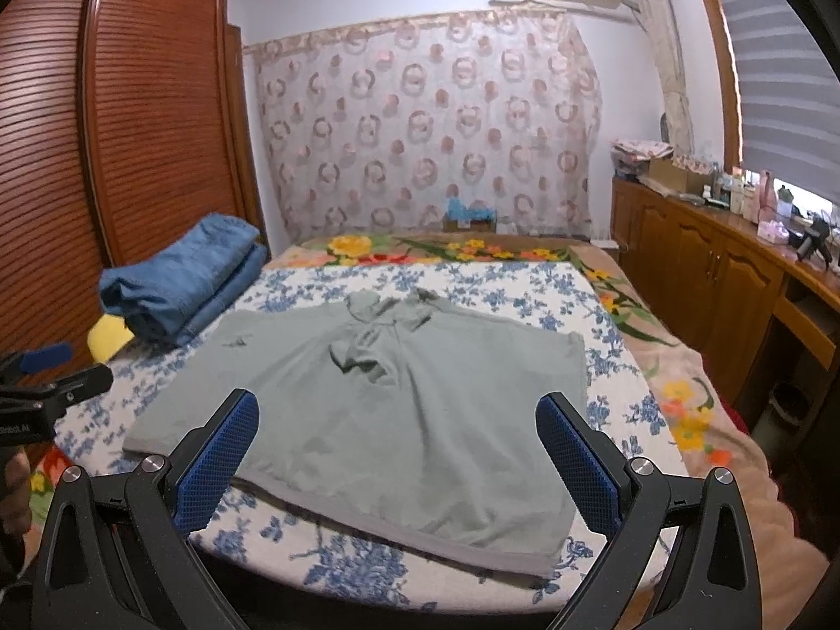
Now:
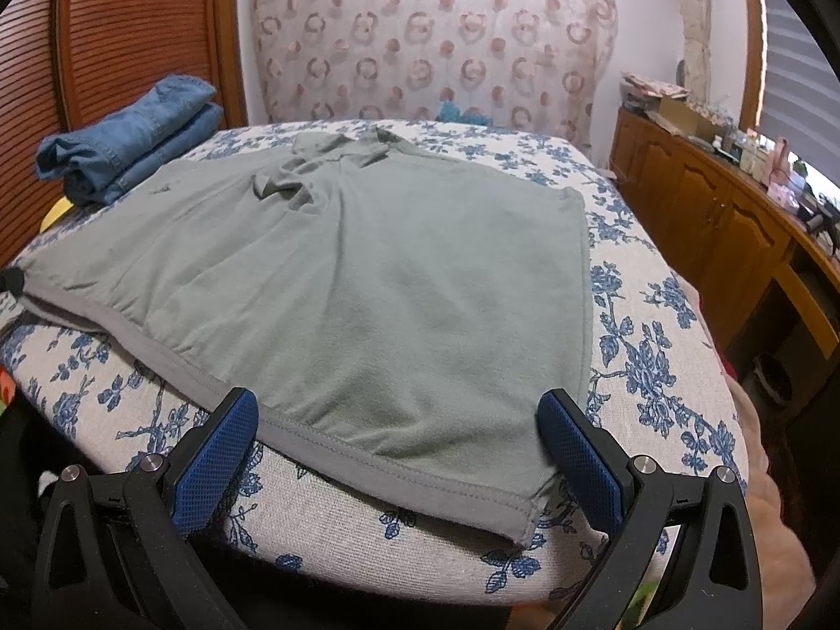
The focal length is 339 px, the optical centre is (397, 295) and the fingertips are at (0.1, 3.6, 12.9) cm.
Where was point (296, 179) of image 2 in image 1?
[370, 355]
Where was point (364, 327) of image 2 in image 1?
[452, 477]
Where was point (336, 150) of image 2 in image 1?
[387, 312]
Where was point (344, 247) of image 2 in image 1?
[426, 423]
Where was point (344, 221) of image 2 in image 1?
[419, 398]
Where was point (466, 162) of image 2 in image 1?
[492, 317]
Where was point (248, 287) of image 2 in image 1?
[363, 452]
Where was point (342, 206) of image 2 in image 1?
[413, 381]
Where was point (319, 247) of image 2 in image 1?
[406, 420]
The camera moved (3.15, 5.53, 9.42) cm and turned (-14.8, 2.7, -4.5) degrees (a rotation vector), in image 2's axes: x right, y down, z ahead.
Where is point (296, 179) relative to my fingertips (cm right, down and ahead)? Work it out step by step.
Match in image 1: (370, 355)
Lens distortion: too large to triangulate
Depth ~ 22.8 cm
Right of the camera ~ -7.4 cm
Down from the camera ~ -8.4 cm
Offset = (right, down, depth) - fingertips = (-7.4, -8.4, 22.8) - (0.1, 3.6, 12.9) = (-7.5, -12.0, 9.9) cm
Between the fingers? no
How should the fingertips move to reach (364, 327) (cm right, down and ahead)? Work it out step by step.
Match in image 1: (452, 477)
Lens distortion: too large to triangulate
Depth ~ 13.6 cm
Right of the camera = (x - centre x) * depth / focal length = (364 - 397) * 13.6 / 339 = -1.3 cm
Down from the camera = (y - centre y) * depth / focal length = (327 - 295) * 13.6 / 339 = 1.3 cm
Offset = (right, down, depth) - fingertips = (-1.3, 1.3, 13.6) - (0.1, 3.6, 12.9) = (-1.4, -2.3, 0.7) cm
Between the fingers? no
